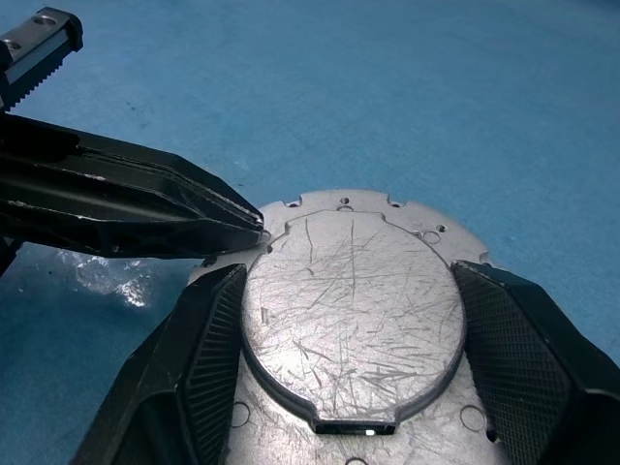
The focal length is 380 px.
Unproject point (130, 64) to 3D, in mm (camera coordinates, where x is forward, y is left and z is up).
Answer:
(265, 122, 117)

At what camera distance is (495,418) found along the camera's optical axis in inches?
3.08

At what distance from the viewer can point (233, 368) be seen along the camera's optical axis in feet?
0.286

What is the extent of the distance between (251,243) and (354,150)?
0.117 metres

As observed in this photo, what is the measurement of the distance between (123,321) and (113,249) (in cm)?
5.2

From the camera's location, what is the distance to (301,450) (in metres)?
0.077

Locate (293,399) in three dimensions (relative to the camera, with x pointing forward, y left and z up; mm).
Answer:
(81, 3, -36)

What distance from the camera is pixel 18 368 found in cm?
12.8

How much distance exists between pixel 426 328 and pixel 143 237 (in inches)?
2.94

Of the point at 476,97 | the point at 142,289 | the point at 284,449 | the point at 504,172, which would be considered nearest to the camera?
the point at 284,449

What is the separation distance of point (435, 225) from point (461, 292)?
0.027 m

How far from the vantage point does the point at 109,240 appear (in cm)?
9.8

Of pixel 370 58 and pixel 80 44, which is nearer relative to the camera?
pixel 80 44

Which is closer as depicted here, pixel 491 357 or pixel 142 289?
pixel 491 357

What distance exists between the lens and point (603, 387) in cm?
5.7

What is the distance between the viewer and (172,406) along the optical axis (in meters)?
0.060

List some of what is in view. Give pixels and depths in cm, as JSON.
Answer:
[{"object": "scratched lid", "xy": [354, 310], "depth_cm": 9.4}]

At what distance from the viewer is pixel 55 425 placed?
117 millimetres
